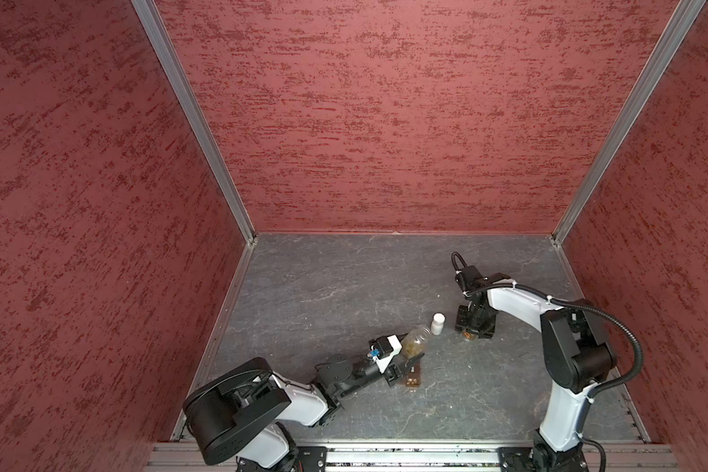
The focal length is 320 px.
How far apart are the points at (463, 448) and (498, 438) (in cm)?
9.3
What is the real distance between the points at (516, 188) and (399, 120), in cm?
46.7
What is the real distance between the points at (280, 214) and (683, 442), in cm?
132.0
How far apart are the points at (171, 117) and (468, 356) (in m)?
1.024
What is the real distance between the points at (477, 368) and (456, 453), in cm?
22.7
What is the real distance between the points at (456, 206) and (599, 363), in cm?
74.9
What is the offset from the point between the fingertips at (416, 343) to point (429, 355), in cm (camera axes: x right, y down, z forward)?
5.0, 7.8, 17.7
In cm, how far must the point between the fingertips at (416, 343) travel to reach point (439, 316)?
20.1
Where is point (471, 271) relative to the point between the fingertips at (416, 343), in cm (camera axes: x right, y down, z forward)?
14.5, -16.6, 7.0
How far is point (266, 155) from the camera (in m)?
1.012
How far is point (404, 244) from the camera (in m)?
1.219
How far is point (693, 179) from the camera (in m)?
0.719
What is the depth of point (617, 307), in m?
0.967
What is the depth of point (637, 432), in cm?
83.1
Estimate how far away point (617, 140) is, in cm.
95.0
